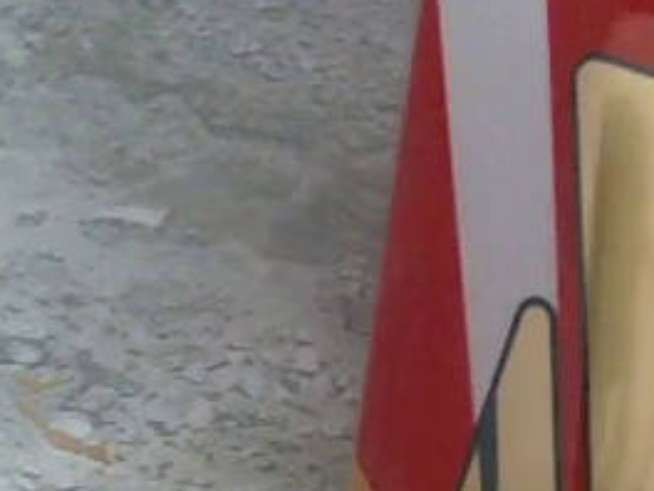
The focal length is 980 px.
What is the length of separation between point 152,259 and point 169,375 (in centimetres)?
1.6

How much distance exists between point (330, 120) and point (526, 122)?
0.218 ft

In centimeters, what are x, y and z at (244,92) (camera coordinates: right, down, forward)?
(-1.0, -2.0, 13.4)

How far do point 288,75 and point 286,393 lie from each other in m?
0.042

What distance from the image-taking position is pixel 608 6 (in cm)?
6.7

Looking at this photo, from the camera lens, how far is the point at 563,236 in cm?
6.8

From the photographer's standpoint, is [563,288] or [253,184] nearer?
[563,288]

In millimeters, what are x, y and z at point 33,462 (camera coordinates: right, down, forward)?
(-39, 29, 136)

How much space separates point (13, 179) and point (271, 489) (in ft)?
0.172

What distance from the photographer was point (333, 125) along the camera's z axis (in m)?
0.134

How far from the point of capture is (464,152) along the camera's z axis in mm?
71

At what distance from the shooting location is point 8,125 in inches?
5.36

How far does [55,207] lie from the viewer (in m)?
0.136

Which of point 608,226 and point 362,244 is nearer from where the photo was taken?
point 608,226

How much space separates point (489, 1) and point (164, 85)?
0.237 ft

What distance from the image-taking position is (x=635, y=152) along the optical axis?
0.067 m

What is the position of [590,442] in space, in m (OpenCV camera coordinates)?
(0.019, 0.014, 0.068)

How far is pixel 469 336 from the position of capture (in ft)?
0.233

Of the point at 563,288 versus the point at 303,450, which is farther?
the point at 303,450

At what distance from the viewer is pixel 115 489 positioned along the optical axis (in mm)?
135

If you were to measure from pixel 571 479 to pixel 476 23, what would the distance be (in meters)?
0.034
